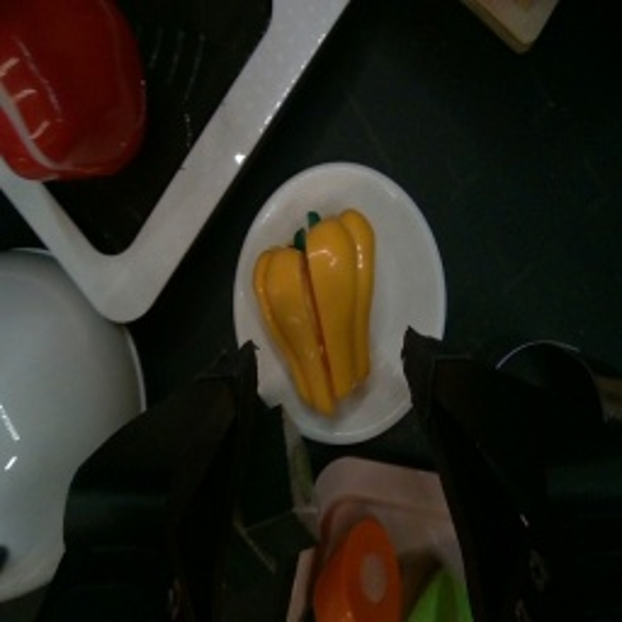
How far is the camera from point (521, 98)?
0.19 metres

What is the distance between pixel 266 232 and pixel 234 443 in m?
0.09

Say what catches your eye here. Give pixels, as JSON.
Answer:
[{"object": "yellow pepper", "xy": [324, 302]}]

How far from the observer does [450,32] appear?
0.626 feet

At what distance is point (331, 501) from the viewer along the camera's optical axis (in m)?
0.18

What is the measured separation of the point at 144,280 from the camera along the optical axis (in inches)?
6.27

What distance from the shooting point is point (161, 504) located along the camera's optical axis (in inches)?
2.74

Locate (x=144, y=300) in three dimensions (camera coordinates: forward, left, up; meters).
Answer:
(0.160, 0.071, 0.003)

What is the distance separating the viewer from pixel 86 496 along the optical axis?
70 mm

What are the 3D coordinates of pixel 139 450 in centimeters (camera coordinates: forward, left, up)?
(7.8, 3.6, -2.2)

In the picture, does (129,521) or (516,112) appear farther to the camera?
(516,112)

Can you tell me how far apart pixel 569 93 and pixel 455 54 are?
2.25 inches

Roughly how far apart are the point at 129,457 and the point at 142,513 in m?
0.01

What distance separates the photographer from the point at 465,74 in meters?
0.19

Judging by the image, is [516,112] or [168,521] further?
[516,112]

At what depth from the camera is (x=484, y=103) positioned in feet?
0.62
